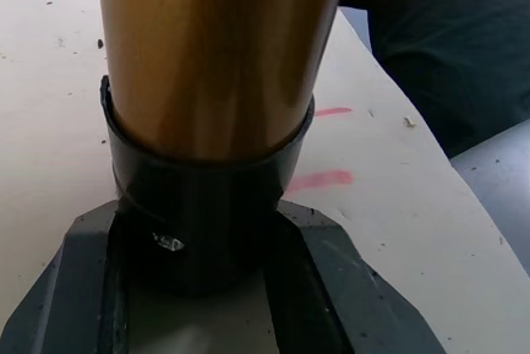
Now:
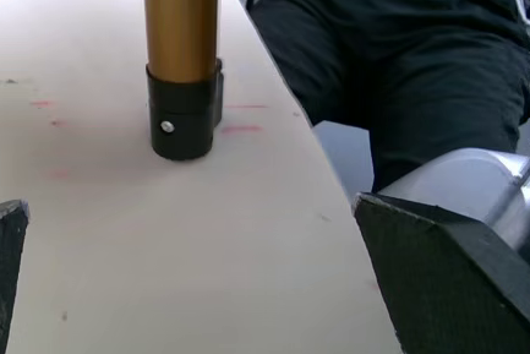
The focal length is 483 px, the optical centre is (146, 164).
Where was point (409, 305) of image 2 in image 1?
on the gripper
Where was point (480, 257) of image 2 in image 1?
on the gripper
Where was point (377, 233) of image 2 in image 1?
on the gripper
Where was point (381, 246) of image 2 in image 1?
on the gripper
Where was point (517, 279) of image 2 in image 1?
on the gripper
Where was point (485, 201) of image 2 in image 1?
out of view
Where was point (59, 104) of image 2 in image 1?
out of view
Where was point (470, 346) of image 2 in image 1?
on the gripper
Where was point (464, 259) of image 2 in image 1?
on the gripper
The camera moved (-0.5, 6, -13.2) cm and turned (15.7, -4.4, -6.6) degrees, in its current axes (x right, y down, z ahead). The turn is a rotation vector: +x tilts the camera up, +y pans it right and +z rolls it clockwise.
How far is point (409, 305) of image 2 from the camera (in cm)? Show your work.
In image 1: it moves with the camera, so can't triangulate
Estimated depth ≈ 8.4 cm
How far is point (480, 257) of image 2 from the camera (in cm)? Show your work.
In image 1: it moves with the camera, so can't triangulate
Estimated depth ≈ 6.7 cm
